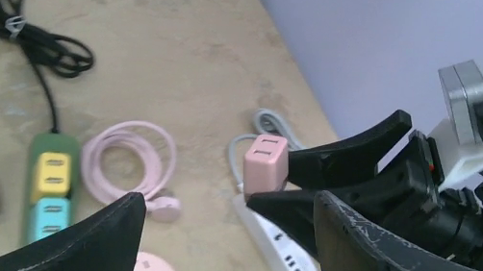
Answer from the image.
Question: Which way should the yellow plug slide to reach the nearer side edge of the photo, left or right?
Answer: left

Question: Is the pink charger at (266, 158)'s pixel column index in the image lower than the yellow plug's?
Answer: no

Question: Would a leftward swipe starting at the pink charger, as seen by the camera, head toward the green power strip?
Answer: yes

Question: If a point cloud filter discards everything nearer than a cutoff distance, which of the green power strip or the pink charger could survive while the other is cut?
Answer: the green power strip

Question: Would cropping away the right half of the photo leave the green power strip in it?
Answer: yes

Question: If the camera moved only as far as the pink charger is away, would it still fall short of the green power strip?
Answer: yes

